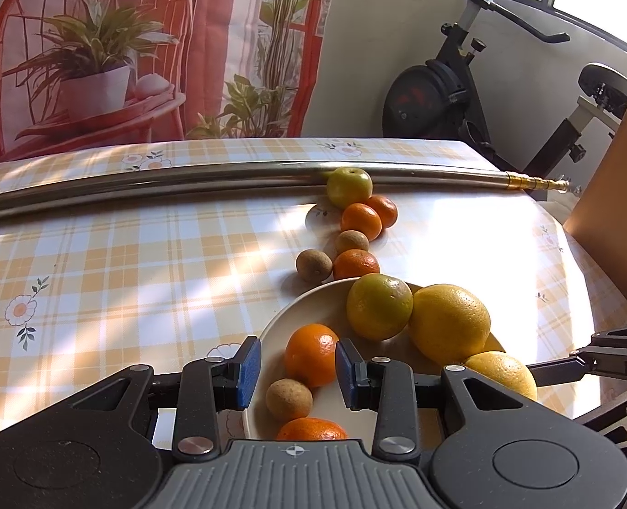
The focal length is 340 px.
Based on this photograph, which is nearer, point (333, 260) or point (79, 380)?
point (79, 380)

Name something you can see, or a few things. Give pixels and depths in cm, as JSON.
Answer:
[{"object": "mandarin", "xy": [311, 354], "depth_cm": 18.9}]

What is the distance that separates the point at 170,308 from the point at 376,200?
0.218 meters

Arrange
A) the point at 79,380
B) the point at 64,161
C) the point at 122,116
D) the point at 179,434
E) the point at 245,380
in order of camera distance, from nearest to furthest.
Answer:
1. the point at 179,434
2. the point at 245,380
3. the point at 79,380
4. the point at 64,161
5. the point at 122,116

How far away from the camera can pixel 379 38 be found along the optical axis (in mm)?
1277

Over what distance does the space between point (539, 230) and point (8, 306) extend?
25.32 inches

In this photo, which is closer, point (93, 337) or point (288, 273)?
point (93, 337)

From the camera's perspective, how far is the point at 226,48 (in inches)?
26.39

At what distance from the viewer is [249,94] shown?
0.823m

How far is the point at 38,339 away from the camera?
181mm

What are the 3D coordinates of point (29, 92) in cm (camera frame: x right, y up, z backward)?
(-45.0, 26.8, -36.0)

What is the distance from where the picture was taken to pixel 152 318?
221 millimetres

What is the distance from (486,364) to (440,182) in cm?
31.1

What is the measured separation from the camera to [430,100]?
3.841 ft

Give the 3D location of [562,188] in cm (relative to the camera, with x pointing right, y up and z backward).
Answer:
(54.5, 14.6, -59.1)

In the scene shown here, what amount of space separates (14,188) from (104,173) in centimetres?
12.7

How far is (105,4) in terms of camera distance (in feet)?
1.233

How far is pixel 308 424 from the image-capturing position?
0.514 ft
